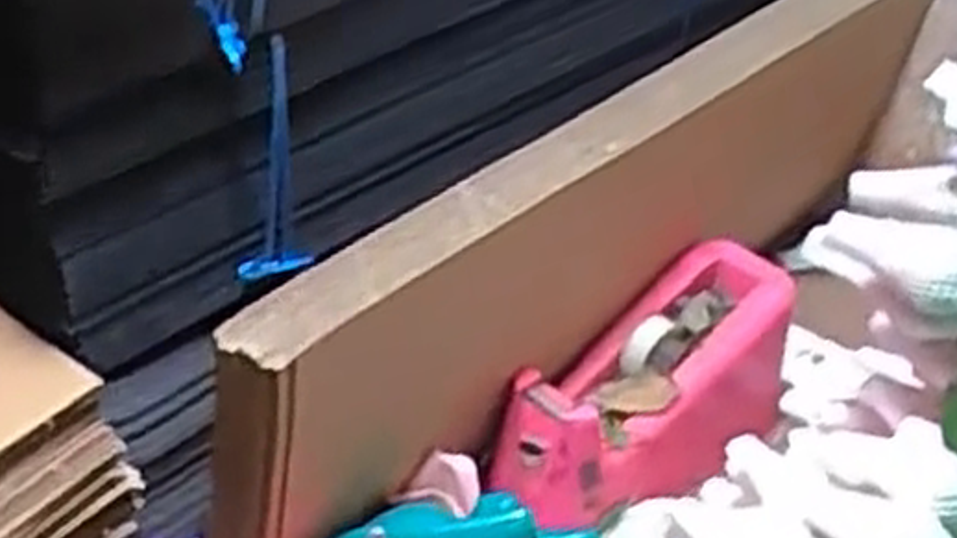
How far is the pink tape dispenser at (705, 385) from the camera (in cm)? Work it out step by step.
Endpoints: (493, 489), (789, 274)
True size ~ 19.4 cm
Apparent size = sqrt((789 - 493)**2 + (489 - 274)**2) = 366 px
Focal length ~ 1390 px
Distance from the camera = focal length * true size / apparent size = 1390 * 19.4 / 366 = 73.7 cm
